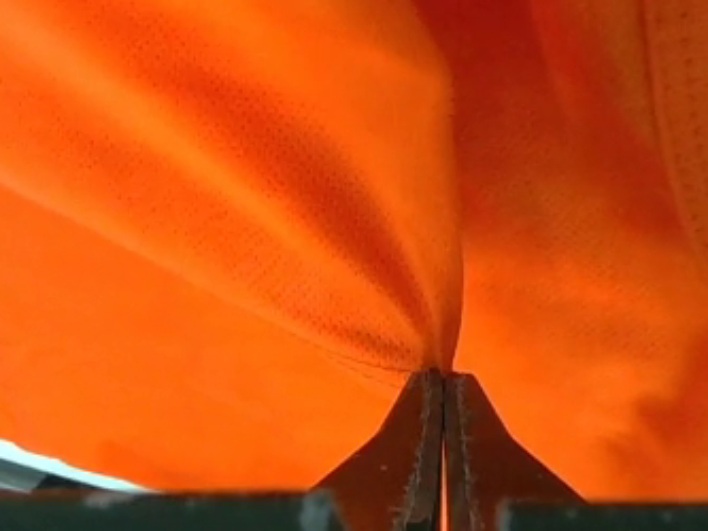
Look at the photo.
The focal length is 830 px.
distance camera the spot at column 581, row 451 212 millimeters.
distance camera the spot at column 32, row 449 445 millimeters.
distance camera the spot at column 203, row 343 280 millimeters.
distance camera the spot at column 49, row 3 206 millimeters.
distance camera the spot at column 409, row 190 173 millimeters.
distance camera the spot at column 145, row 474 387 millimeters.
